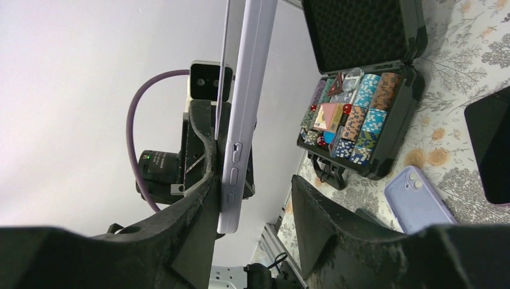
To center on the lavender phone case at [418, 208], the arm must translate right.
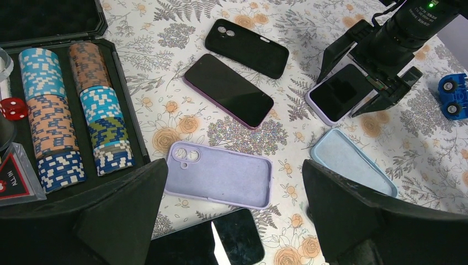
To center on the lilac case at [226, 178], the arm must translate left.
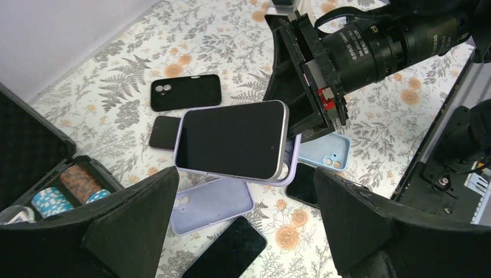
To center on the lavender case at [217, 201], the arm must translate left.
